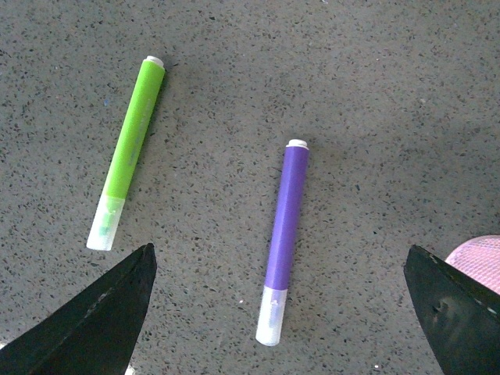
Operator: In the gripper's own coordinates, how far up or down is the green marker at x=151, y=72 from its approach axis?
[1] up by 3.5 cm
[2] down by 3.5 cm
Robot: 1
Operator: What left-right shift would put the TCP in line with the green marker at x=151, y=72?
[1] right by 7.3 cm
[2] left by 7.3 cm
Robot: 2
